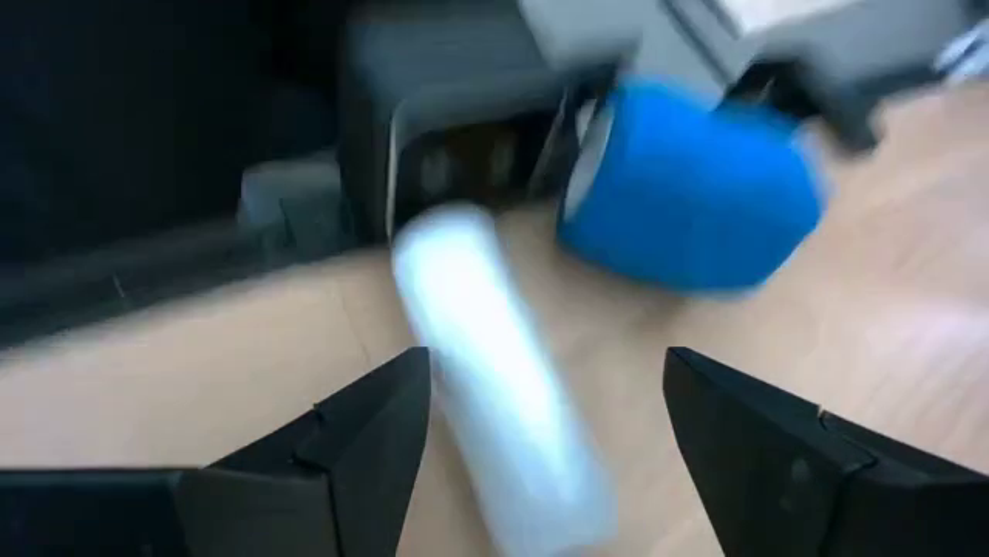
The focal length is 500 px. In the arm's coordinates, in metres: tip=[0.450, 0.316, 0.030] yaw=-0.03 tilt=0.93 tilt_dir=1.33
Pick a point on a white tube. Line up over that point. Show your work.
White tube: at (492, 376)
Spot straight below the gripper: (539, 371)
Gap right in the picture ≈ -0.011 m
Gap up in the picture ≈ -0.001 m
Picture right, in the arm's axes = (cos(yaw), sin(yaw)) = (cos(-0.03), sin(-0.03)) = (1.000, -0.030)
Picture up, in the arm's axes = (-sin(yaw), cos(yaw)) = (0.030, 1.000)
Move = gap right × picture right + gap up × picture up = -0.011 × (1.000, -0.030) + (-0.001) × (0.030, 1.000) = (-0.011, -0.001) m
Goal = tip + move = (0.450, 0.316) + (-0.011, -0.001) = (0.439, 0.315) m
Length of the move = √((-0.011)² + (-0.001)²) = 0.011 m
Lined up to begin with (within 0.02 m)? 0.011 < 0.02, so yes
